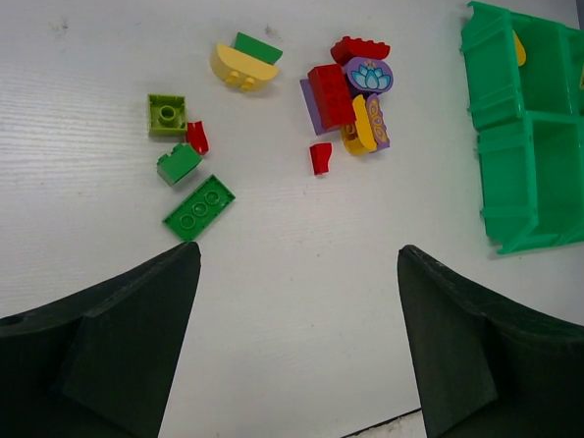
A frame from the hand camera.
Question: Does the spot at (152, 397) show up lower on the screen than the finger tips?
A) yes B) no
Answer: A) yes

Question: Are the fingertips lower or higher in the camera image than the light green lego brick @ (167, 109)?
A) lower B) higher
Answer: A) lower

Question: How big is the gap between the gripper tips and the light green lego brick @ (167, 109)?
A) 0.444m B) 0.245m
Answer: B) 0.245m

